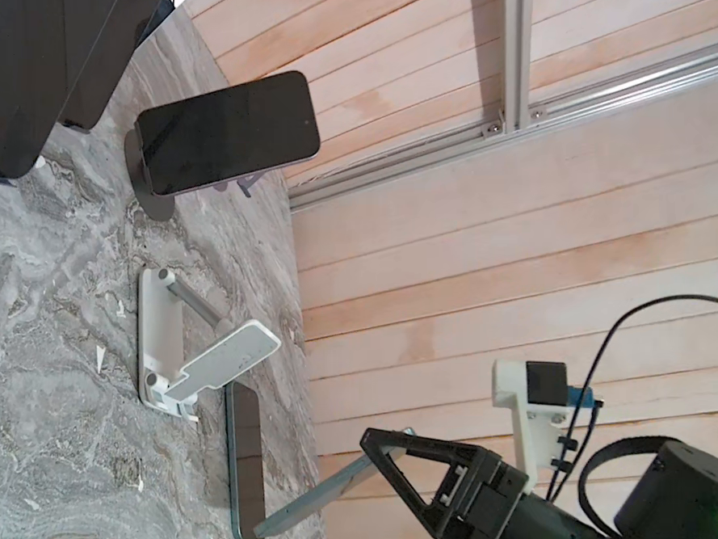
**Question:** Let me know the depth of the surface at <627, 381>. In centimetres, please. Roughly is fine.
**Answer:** 88 centimetres from the camera.

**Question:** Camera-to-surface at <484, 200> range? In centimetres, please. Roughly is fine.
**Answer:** Roughly 101 centimetres.

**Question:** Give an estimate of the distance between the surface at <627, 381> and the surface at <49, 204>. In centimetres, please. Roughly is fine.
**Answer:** Looks like 80 centimetres.

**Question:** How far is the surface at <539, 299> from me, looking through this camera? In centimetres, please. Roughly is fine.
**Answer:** About 94 centimetres from the camera.

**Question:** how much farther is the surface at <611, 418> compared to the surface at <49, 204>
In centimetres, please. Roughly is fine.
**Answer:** The gap is 54 centimetres.

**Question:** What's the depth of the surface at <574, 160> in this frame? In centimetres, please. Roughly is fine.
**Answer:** About 101 centimetres from the camera.

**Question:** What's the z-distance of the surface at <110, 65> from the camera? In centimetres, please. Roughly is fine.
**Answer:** About 32 centimetres from the camera.

